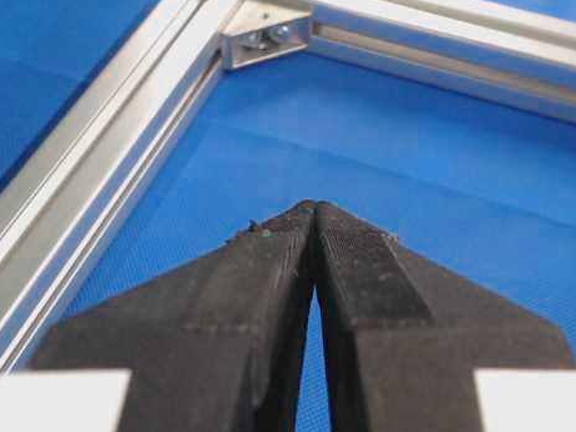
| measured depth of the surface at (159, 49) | 12.4 in |
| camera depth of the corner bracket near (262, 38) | 13.1 in |
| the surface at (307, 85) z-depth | 13.2 in |
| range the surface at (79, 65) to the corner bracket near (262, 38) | 3.1 in |
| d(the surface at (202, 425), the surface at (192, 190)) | 9.3 in |
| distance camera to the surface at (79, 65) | 13.4 in |
